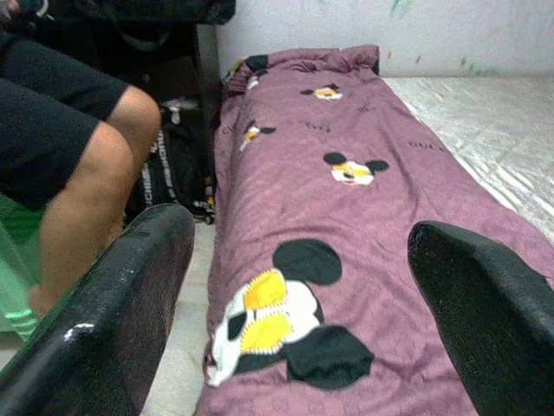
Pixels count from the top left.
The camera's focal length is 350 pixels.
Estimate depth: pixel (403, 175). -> 708 millimetres.
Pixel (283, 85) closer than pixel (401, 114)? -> Nope.
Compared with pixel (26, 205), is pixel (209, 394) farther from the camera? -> Nope.
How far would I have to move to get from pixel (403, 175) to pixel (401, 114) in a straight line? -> 327 millimetres.
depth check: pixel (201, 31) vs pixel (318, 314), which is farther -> Pixel (201, 31).
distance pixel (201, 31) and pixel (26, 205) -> 665 millimetres.
